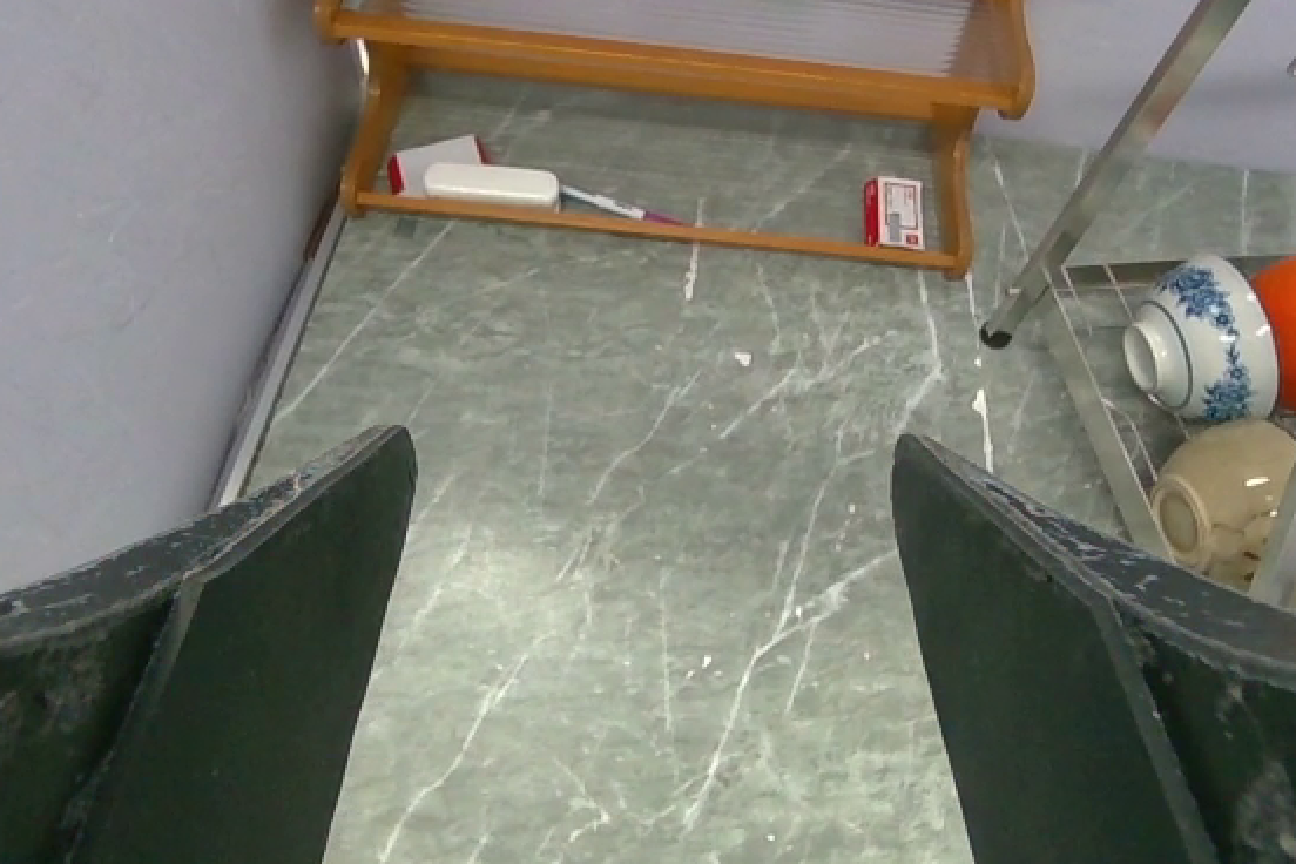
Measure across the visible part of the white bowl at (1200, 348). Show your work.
True span: about 9.3 cm
Opposite edges: (1125, 357), (1267, 328)
Span in the image = sqrt((1267 - 1125)^2 + (357 - 328)^2) = 145 px
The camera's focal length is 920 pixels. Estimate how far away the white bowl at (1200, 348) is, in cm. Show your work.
Distance from the camera = focal length * true span / span in the image = 920 * 9.3 / 145 = 59.0 cm
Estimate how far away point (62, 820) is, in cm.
6.7
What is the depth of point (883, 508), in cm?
62.8
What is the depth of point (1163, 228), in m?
0.786
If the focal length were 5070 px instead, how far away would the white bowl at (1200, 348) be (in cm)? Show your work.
Distance from the camera = focal length * true span / span in the image = 5070 * 9.3 / 145 = 325.2 cm
